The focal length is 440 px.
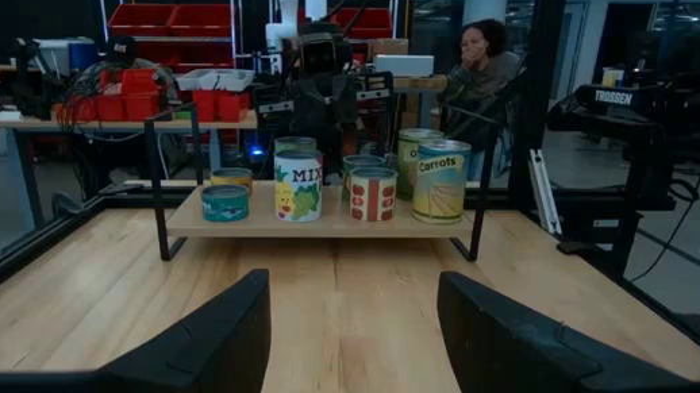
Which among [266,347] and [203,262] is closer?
[266,347]

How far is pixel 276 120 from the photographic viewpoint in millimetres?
583

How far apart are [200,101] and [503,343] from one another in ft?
7.517

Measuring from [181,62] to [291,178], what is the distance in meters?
4.082

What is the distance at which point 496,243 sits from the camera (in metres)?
0.642

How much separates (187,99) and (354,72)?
6.160ft

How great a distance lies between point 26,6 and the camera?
13.176 ft

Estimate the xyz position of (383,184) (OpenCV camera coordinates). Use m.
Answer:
(0.041, -0.015, 0.571)

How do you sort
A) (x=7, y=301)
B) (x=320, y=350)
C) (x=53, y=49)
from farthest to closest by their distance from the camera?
1. (x=53, y=49)
2. (x=7, y=301)
3. (x=320, y=350)

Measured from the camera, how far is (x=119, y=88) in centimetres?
213.6

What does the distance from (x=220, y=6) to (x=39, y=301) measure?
13.900 ft

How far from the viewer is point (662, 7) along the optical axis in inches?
188.30

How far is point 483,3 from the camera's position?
4.766 m

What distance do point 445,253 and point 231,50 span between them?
4.064m

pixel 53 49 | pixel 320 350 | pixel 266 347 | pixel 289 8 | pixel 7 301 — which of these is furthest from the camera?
pixel 53 49

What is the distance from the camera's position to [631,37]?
4.830 metres

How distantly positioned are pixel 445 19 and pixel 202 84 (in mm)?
3408

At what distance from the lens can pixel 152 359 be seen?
0.059 meters

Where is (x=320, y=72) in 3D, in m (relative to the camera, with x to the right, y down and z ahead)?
(-0.040, -0.165, 0.592)

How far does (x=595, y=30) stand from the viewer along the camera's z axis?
482.1 centimetres

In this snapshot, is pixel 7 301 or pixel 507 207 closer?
pixel 7 301

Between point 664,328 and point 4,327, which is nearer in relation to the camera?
point 4,327

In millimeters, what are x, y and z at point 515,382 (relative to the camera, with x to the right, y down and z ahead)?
(28, 31, 73)
